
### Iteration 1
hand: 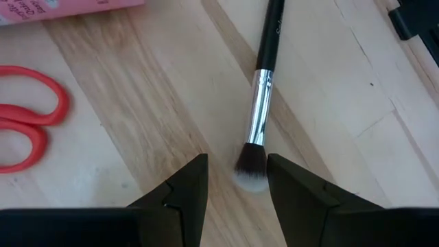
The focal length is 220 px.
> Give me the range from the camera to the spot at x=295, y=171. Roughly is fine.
It's 8 cm away.
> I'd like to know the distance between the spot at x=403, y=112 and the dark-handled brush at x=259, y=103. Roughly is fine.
Approximately 11 cm.
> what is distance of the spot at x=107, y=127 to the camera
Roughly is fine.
Its depth is about 13 cm.
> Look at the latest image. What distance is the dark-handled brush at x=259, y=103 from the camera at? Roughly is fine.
Maybe 14 cm.

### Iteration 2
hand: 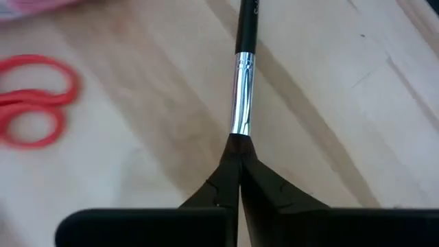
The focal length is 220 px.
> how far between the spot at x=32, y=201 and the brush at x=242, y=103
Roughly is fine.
Around 14 cm.
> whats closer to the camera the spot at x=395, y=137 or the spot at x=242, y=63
The spot at x=242, y=63 is closer.
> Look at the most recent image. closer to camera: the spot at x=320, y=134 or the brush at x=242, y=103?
The brush at x=242, y=103, it seems.
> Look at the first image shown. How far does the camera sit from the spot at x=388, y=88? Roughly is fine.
Its depth is about 16 cm.
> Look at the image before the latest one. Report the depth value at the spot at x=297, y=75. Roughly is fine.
It's 15 cm away.
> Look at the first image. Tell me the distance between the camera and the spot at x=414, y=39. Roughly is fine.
About 17 cm from the camera.
